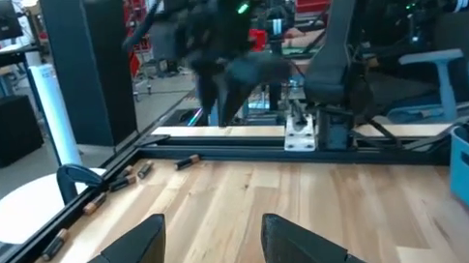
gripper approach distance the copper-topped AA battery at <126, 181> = 40.0 cm
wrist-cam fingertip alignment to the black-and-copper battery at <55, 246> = 18.1 cm left and 16.4 cm down
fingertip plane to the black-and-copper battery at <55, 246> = 24.3 cm
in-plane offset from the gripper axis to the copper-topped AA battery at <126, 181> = 11.9 cm left and 13.7 cm down
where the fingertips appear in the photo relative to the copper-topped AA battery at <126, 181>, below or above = below
